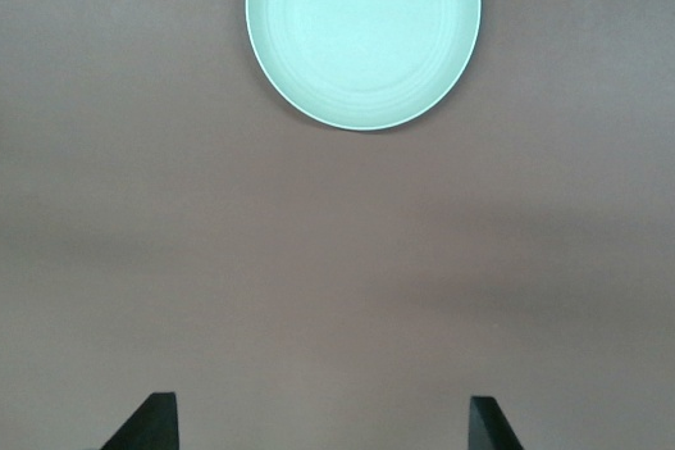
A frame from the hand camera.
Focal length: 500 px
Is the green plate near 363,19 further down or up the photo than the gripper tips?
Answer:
The green plate near 363,19 is further up in the photo.
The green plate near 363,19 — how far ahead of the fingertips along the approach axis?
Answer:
Looks like 35.9 cm.
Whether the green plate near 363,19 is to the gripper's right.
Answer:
Yes
